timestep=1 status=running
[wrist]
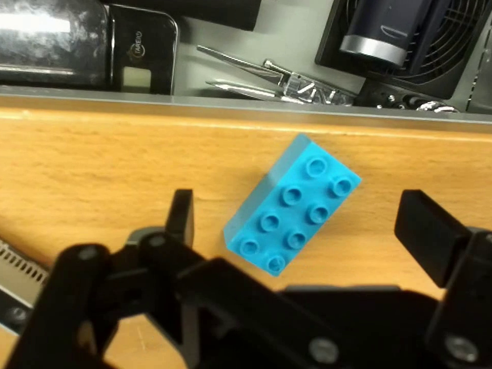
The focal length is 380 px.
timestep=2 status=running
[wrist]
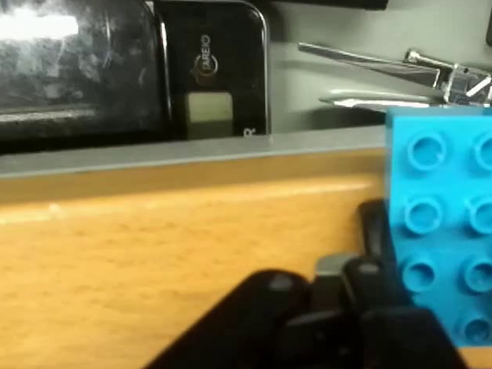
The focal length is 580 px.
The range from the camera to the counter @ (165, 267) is 17.5 centimetres.
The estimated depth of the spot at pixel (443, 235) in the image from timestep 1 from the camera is 13.2 centimetres.
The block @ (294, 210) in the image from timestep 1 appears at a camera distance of 19.1 centimetres.
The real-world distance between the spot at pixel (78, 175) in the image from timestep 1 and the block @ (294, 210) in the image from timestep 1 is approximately 10.9 centimetres.
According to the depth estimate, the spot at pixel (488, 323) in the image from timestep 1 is 7.5 centimetres from the camera.
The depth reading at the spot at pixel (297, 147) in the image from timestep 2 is 20.3 centimetres.
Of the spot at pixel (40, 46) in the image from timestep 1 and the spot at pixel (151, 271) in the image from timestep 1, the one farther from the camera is the spot at pixel (40, 46) in the image from timestep 1.
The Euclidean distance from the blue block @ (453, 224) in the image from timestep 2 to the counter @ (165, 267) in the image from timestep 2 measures 8.4 centimetres.
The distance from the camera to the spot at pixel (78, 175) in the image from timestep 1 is 18.4 centimetres.
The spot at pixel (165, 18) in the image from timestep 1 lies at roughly 28.8 centimetres from the camera.
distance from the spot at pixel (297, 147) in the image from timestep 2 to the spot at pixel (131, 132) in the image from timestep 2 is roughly 12.5 centimetres
